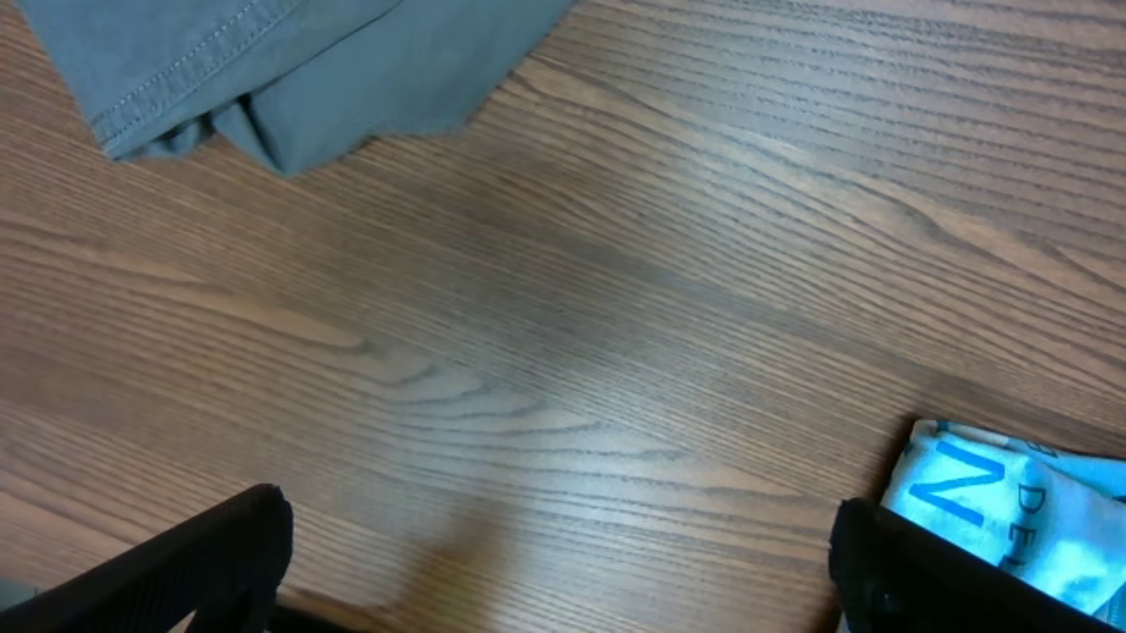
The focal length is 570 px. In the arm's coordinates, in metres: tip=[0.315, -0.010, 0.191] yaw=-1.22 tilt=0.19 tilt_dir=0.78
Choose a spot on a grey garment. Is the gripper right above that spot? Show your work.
Grey garment: pixel (299, 76)
Going straight down, the gripper lands at: (596, 275)
Offset right in the picture ≈ -0.108 m
Offset up in the picture ≈ 0.085 m
Picture right, in the arm's axes = (cos(yaw), sin(yaw)) = (cos(-1.22), sin(-1.22)) = (0.344, -0.939)
Picture up, in the arm's axes = (-sin(yaw), cos(yaw)) = (0.939, 0.344)
Move = offset right * picture right + offset up * picture up = -0.108 * (0.344, -0.939) + 0.085 * (0.939, 0.344) = (0.043, 0.131) m
New position = tip + move = (0.315, -0.010) + (0.043, 0.131) = (0.358, 0.121) m
Distance to move = sqrt(0.043^2 + 0.131^2) = 0.138 m
Lined up (within 0.02 m)? 0.138 >= 0.02, so no
